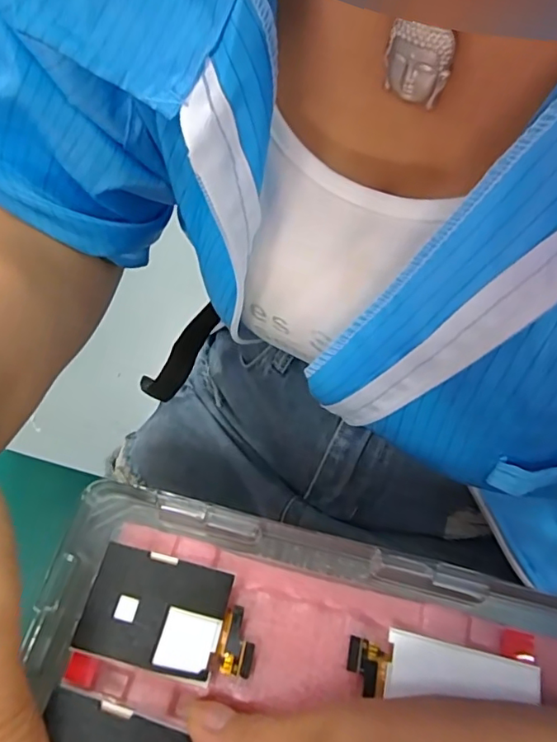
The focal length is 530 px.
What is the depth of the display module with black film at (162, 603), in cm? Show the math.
Edges: (84, 604), (254, 651)
Physical size ≈ 5.9 cm
Size in the image = √((254 - 84)² + (651 - 604)²) = 176 px
Depth = focal length × physical size / size in the image = 530 × 5.9 / 176 = 17.8 cm
